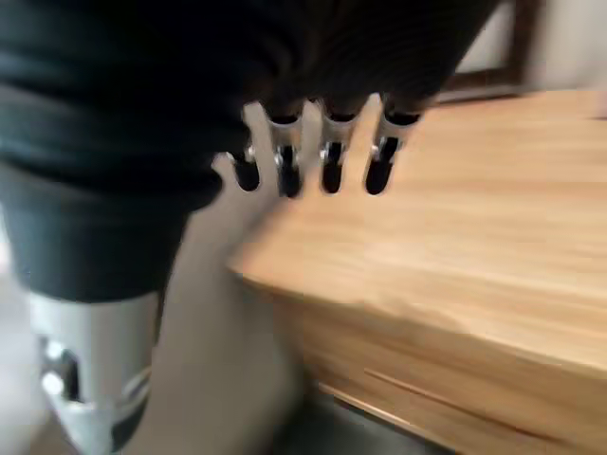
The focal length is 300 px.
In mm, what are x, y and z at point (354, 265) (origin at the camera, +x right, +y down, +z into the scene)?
(87, 32, 400)

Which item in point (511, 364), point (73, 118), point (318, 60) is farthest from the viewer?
point (511, 364)

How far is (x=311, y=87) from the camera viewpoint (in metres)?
0.080

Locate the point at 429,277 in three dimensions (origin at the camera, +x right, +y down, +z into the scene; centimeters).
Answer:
(16.3, 4.1, 35.0)

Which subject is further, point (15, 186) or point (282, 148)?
point (282, 148)

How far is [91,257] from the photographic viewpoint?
61 millimetres

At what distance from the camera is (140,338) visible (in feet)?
0.276

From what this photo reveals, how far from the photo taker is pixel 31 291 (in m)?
0.065

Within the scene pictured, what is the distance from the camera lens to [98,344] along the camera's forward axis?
70 millimetres

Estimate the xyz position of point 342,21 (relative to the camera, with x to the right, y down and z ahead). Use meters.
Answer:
(0.011, -0.047, 0.063)

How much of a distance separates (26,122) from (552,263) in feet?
1.351

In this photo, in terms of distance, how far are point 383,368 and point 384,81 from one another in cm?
42.1

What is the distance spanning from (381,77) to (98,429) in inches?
5.01

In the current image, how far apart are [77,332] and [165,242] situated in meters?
0.028

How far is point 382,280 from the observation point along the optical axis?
0.369 meters

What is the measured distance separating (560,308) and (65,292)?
37.5 centimetres

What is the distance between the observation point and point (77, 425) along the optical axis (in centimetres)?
8.3

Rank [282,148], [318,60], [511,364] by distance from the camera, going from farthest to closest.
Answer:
[511,364] > [282,148] > [318,60]

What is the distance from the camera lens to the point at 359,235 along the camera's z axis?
1.414 feet

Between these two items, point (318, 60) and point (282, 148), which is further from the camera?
point (282, 148)

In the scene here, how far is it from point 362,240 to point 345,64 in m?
0.363

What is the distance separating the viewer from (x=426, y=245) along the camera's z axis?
1.248 ft

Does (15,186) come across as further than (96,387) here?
No
